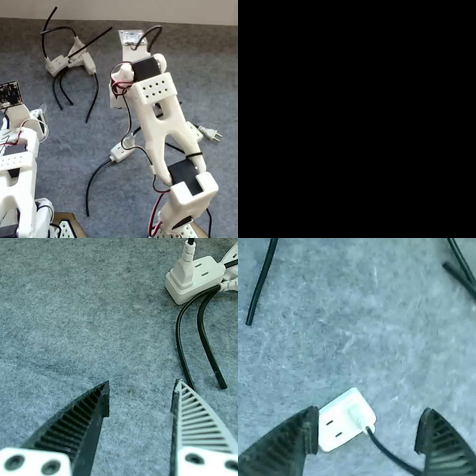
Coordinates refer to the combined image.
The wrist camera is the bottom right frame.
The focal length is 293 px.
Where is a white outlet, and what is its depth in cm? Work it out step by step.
Location: (342, 425)
Endpoints: (333, 399), (351, 439)
Size in pixels = √((351 - 333)² + (439 - 399)²) = 44 px
Actual size ≈ 3.3 cm
Distance = focal length · actual size / size in pixels = 293 · 3.3 / 44 = 22.0 cm
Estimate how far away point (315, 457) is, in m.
0.247
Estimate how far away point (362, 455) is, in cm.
24.6
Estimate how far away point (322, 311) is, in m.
0.223
